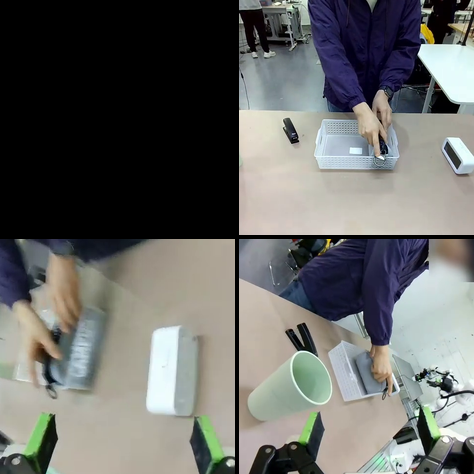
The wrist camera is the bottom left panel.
**Question:** Roughly how long would you say the clock at pixel x=172, y=371 is?
1: 136 mm
2: 352 mm
3: 218 mm
**Answer:** 1

